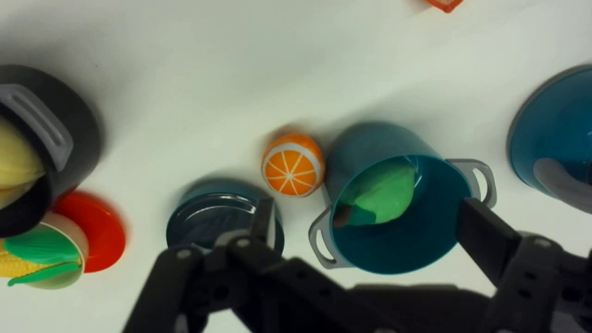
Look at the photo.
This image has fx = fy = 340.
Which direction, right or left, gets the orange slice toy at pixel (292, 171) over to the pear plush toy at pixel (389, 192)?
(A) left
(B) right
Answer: B
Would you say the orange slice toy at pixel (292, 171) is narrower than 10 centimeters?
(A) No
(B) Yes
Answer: B
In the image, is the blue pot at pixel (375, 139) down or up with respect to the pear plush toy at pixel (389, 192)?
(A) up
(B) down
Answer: A
